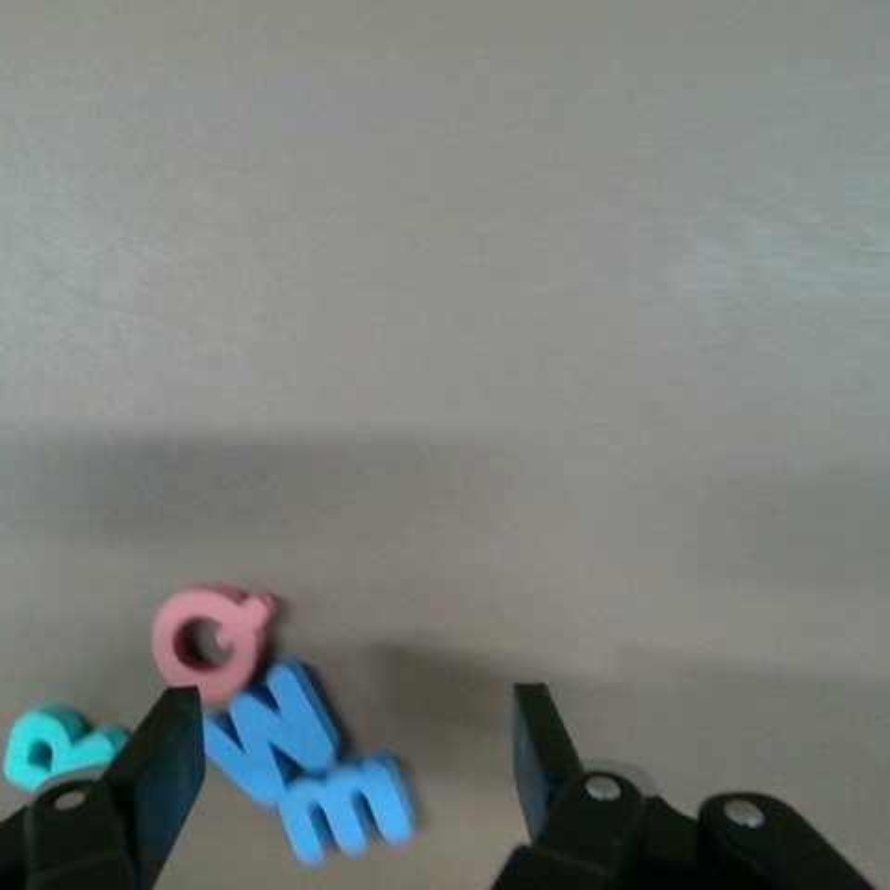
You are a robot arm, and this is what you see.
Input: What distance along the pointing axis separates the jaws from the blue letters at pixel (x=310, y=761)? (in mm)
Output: 38 mm
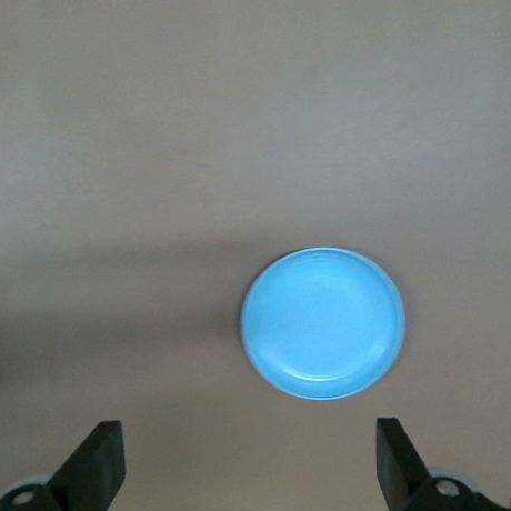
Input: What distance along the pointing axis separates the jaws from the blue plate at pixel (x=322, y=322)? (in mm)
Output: 379 mm
